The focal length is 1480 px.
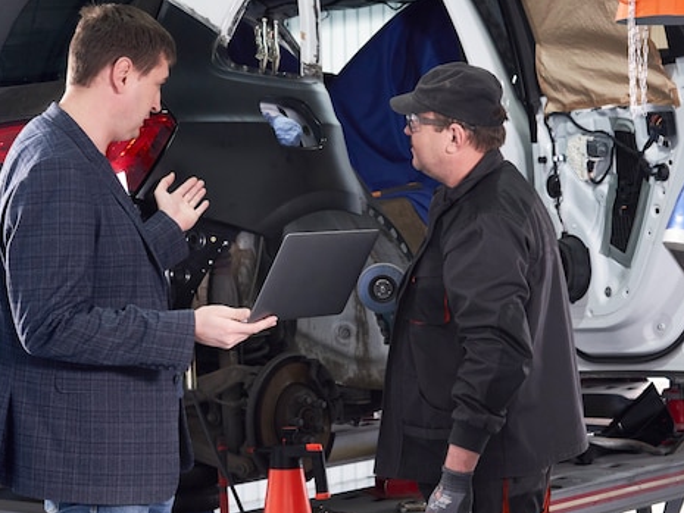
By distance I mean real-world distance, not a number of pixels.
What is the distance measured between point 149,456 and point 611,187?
3.00 m

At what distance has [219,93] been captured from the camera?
418cm

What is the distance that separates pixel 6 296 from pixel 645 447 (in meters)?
3.27

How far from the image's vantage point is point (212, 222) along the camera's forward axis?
4.11 meters

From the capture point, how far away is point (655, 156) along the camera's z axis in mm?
5211

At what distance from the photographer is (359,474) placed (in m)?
8.80

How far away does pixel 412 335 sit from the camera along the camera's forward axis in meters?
3.49

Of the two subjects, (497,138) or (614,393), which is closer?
(497,138)

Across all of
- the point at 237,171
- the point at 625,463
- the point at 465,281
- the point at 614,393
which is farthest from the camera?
the point at 614,393

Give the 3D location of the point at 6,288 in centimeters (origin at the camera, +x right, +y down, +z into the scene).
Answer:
(-61, 6, 268)

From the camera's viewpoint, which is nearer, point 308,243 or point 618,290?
point 308,243

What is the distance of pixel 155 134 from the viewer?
397cm

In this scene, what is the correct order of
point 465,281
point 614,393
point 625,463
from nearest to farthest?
point 465,281
point 625,463
point 614,393

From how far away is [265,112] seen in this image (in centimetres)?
433

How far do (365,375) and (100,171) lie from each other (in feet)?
6.97

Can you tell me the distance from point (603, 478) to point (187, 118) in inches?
73.4

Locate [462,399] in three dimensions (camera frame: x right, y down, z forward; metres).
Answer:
(0.26, 0.31, 3.22)

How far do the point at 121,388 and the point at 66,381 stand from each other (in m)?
0.10

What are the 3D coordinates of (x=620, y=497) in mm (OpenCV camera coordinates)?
(906, 786, 4864)

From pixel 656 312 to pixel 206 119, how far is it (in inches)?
76.9

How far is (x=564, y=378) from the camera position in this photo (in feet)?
11.3

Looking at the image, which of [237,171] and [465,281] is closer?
[465,281]

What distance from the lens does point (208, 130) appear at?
408cm
